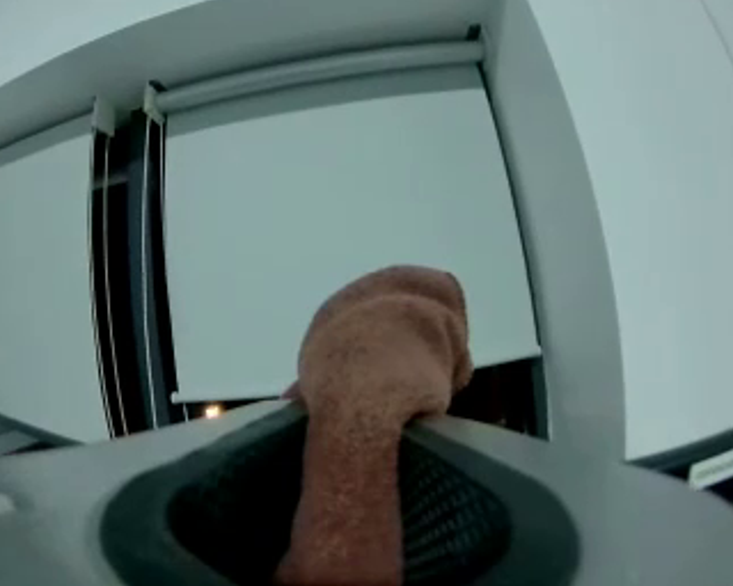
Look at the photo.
Query: I want to know how far pixel (209, 406) is from the camera. In millimeters, please.
Result: 629 millimeters.
Query: is the camera less than 340 millimeters away from pixel (330, 53)
Result: No.
Query: Which is closer to where the photo was taken from, pixel (172, 252) or pixel (592, 445)?
Result: Pixel (592, 445).
Query: Please determine how far apart pixel (56, 250) and pixel (209, 406) are. In millimeters, please.
Result: 471 millimeters.
Query: Is pixel (601, 447) nearer the camera than pixel (227, 305) is?
Result: Yes.
